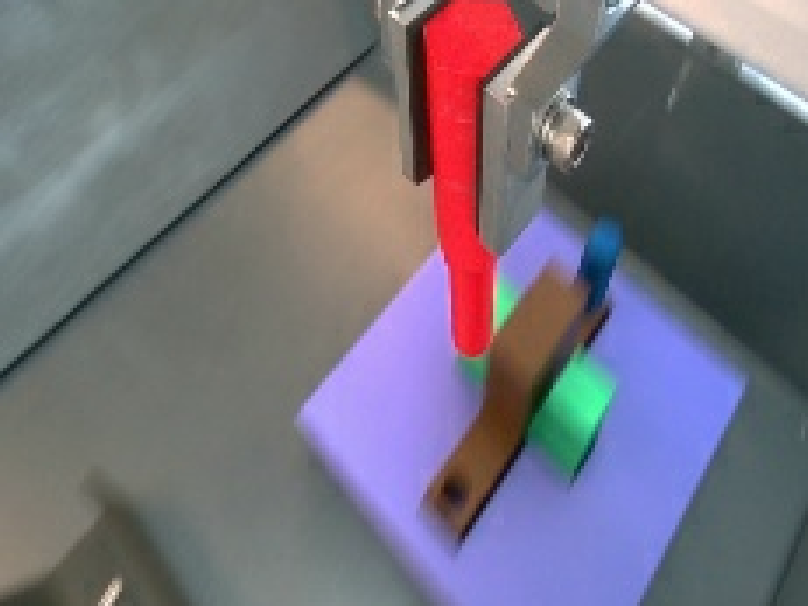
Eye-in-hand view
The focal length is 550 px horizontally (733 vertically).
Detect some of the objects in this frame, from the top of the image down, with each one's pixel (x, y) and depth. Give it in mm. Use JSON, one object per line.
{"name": "blue peg", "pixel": [603, 246], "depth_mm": 361}
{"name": "brown bracket", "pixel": [550, 320], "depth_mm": 324}

